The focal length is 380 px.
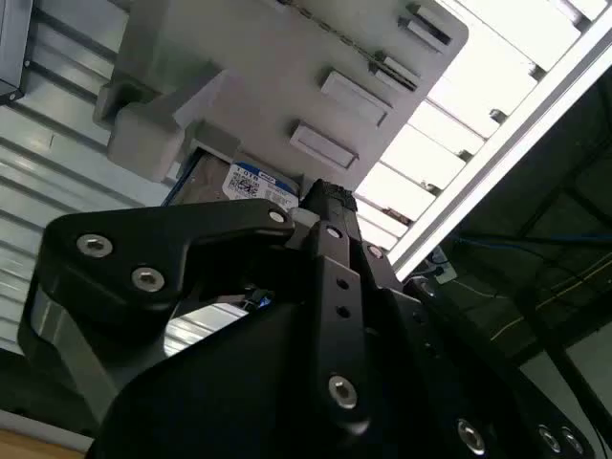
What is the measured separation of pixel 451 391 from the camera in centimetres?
7.4

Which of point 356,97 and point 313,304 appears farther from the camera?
point 356,97

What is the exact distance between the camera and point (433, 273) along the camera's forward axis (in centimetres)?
137.6

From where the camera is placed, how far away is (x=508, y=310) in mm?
1502

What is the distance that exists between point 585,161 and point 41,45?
1382mm

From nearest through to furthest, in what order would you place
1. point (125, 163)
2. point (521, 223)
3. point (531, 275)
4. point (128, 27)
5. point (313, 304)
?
point (313, 304), point (125, 163), point (128, 27), point (521, 223), point (531, 275)

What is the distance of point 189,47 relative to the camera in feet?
0.91

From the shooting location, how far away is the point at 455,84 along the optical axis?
295 millimetres

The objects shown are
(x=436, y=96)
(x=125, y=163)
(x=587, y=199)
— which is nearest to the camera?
(x=125, y=163)

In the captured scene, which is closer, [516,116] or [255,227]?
[255,227]

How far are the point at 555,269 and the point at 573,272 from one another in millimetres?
63

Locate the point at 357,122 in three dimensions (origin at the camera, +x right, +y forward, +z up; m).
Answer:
(0.042, 0.304, 0.084)

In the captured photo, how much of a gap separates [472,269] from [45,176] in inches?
53.69

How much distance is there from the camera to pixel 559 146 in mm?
1142

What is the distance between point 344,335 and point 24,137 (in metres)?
0.37

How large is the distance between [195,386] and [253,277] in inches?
1.94

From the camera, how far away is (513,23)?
271mm

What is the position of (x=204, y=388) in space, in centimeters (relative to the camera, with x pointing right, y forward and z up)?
(-1.6, 6.1, -2.6)

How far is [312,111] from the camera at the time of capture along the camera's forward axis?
0.983ft

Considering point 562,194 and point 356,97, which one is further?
point 562,194

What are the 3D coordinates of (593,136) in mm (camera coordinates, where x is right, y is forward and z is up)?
(863, 1119, 273)

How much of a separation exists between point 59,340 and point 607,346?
1807 millimetres

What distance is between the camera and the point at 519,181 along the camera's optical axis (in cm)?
120.4
